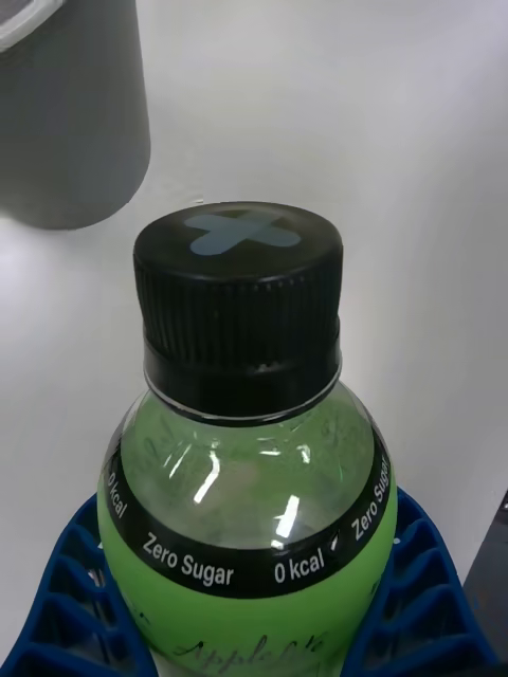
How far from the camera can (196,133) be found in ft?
1.241

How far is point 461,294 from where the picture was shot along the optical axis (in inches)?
15.44

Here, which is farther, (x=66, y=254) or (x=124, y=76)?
(x=66, y=254)

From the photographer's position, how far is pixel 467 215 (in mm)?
399

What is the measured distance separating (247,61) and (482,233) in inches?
10.91

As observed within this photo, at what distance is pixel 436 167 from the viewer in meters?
0.399

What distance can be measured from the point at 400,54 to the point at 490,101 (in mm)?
101

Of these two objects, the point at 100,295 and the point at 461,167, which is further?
the point at 461,167

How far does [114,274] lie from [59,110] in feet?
0.552

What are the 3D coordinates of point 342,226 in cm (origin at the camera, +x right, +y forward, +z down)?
(8.4, 38.5, -10.6)

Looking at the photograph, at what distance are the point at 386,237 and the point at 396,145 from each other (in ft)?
0.301

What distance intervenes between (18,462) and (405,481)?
1.106 feet

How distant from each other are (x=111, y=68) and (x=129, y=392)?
237 mm

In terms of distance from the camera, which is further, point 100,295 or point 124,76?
point 100,295

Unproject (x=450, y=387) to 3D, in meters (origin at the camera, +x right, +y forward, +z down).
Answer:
(0.184, 0.384, 0.044)

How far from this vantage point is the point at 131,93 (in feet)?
0.841

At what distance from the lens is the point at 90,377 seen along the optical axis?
0.355 meters

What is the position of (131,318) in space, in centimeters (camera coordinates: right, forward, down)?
(-10.5, 36.2, -1.9)

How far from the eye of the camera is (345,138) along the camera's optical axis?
39.2 cm

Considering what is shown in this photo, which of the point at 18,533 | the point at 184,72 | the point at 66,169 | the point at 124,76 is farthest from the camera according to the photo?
the point at 184,72

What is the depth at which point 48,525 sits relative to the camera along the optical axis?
34.6 centimetres

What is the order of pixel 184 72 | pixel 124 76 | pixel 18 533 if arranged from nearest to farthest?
pixel 124 76 < pixel 18 533 < pixel 184 72

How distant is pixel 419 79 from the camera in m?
0.404
